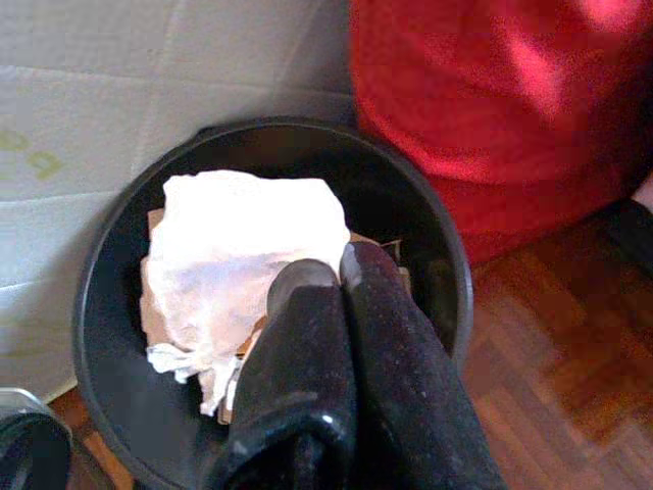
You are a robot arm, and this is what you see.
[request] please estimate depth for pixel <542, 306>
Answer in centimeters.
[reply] 54.1
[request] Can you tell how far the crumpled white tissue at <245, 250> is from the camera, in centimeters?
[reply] 10.0
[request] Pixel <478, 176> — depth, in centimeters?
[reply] 34.1
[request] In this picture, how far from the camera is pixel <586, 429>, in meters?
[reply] 0.501
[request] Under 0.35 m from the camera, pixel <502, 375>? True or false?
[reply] false
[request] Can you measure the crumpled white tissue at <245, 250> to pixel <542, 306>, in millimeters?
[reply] 544
